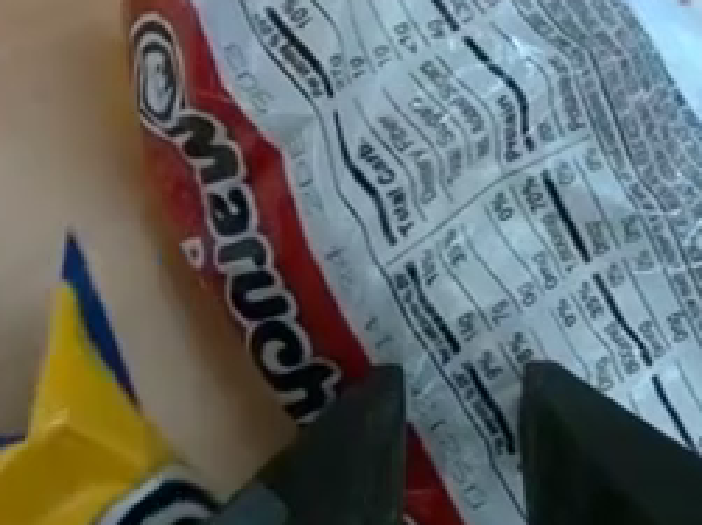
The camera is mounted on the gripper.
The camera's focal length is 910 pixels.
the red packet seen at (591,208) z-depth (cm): 11
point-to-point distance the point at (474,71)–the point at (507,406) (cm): 4
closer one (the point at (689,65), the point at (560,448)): point at (560,448)
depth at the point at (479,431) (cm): 11
